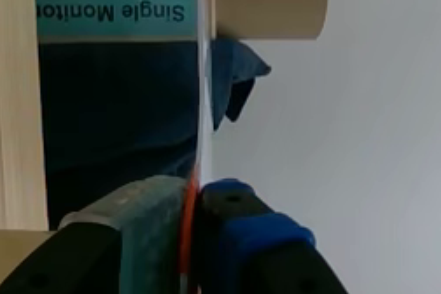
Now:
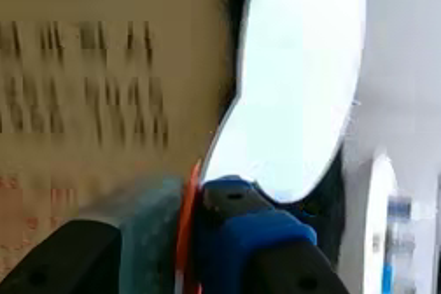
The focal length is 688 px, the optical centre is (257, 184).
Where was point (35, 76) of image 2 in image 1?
out of view
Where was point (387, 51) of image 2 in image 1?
out of view
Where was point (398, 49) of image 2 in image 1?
out of view
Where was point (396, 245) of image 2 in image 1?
out of view
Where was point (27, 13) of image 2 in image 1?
out of view
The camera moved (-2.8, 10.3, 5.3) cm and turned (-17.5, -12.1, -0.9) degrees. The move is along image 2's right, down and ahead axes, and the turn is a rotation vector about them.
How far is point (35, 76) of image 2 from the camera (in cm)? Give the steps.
Same point in image 1: out of view, so can't triangulate
Estimated depth ≈ 14.9 cm
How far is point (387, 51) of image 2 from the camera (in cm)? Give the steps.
Same point in image 1: out of view, so can't triangulate
Estimated depth ≈ 209.0 cm
